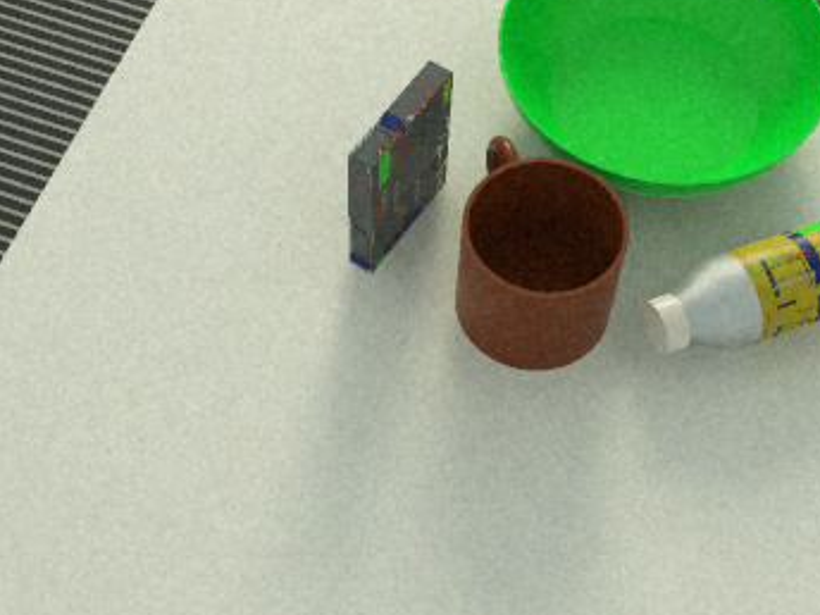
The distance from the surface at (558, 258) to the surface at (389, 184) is 11.8 cm.
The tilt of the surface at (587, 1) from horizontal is 44 degrees.
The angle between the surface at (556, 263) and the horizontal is 0 degrees.
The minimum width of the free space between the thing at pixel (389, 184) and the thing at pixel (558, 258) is 2.3 cm.
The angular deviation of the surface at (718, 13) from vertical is 48 degrees.
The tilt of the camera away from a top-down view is 30 degrees.
